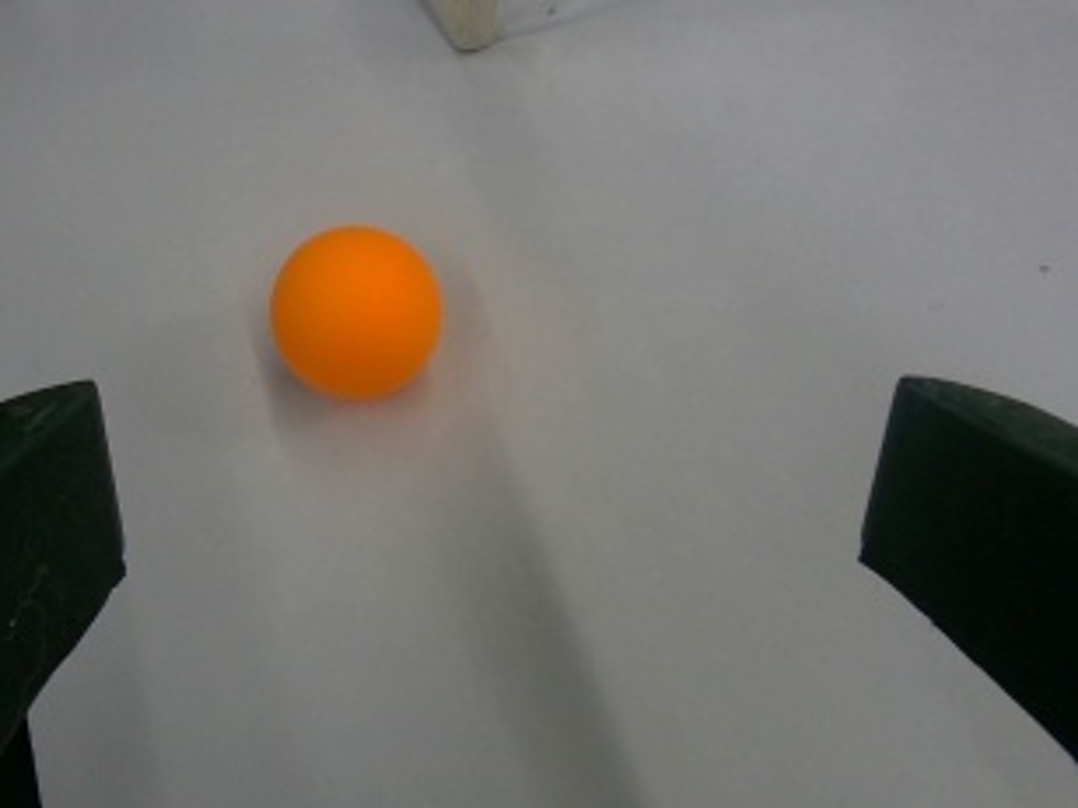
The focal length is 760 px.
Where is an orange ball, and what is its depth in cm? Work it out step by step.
Location: (355, 313)
Edge pixels: (357, 225), (357, 400)
Size in the image = 400 - 225 = 175 px
Actual size ≈ 4.0 cm
Depth = focal length × actual size / size in the image = 760 × 4.0 / 175 = 17.4 cm
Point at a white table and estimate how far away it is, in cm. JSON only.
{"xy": [747, 264], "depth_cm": 21.1}
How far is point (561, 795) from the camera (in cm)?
15.9
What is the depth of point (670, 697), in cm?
16.6
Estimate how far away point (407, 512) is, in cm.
18.3
